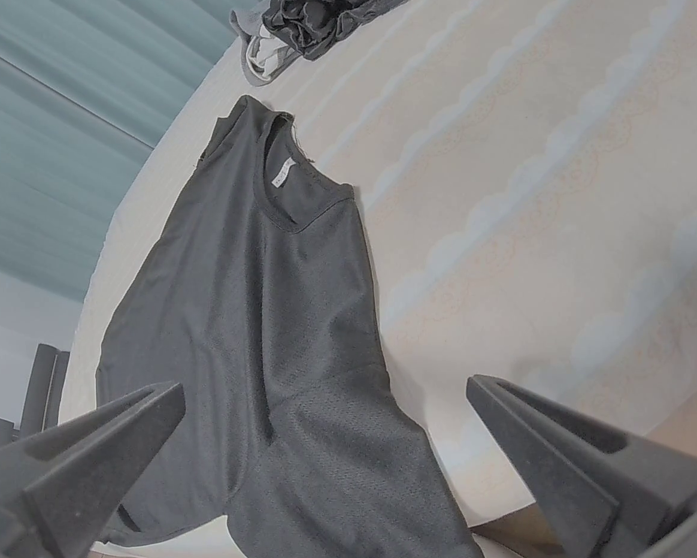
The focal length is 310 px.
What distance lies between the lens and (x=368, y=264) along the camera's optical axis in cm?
19.1

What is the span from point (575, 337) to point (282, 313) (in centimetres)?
17.4

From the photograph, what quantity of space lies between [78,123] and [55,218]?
2.480ft

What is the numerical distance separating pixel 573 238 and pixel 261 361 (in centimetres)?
20.7

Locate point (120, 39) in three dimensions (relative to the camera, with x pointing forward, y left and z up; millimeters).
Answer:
(975, 1100, 1125)

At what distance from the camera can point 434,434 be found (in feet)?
0.447

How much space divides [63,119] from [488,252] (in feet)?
6.773

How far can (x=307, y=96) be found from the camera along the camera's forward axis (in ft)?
1.060

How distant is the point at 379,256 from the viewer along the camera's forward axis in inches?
7.42

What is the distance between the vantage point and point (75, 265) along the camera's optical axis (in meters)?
1.858

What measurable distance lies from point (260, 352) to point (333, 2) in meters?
0.405

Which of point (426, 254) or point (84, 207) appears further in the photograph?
point (84, 207)

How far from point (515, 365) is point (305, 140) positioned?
266mm

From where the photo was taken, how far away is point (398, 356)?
16.0 cm

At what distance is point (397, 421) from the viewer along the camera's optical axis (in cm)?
14.1

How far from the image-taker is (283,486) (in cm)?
16.5

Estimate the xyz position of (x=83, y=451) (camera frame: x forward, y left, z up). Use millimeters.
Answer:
(49, 55, -39)

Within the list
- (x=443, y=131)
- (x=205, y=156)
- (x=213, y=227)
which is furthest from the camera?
(x=205, y=156)

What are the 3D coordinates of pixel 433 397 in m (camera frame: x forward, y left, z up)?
(0.142, -0.040, -0.056)

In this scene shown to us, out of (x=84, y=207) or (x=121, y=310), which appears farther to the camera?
(x=84, y=207)

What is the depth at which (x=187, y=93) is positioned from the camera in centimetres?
131.3

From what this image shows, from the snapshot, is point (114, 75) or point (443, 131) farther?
point (114, 75)

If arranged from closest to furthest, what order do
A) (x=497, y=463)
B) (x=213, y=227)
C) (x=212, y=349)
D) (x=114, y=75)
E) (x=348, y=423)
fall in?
(x=497, y=463) → (x=348, y=423) → (x=212, y=349) → (x=213, y=227) → (x=114, y=75)
